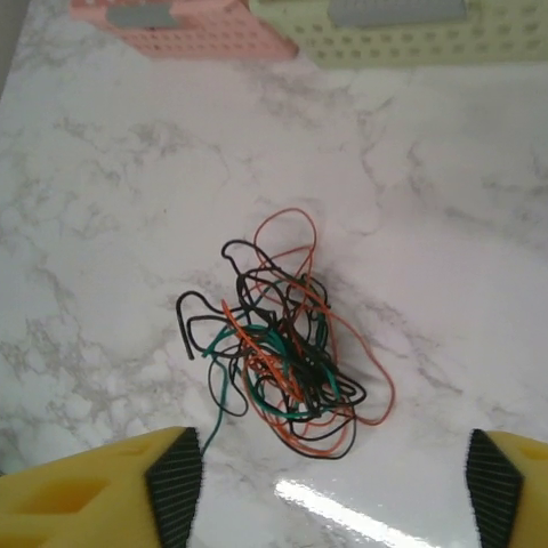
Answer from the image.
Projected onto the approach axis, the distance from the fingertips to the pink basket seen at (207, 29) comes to 33.4 cm.
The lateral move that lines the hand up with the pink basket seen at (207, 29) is 10.2 cm to the left.
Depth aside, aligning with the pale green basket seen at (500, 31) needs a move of 9.4 cm to the right and 8.8 cm up.
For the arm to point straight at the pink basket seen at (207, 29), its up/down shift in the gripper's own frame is 9.5 cm up.
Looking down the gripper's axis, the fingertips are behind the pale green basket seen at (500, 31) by 22.5 cm.
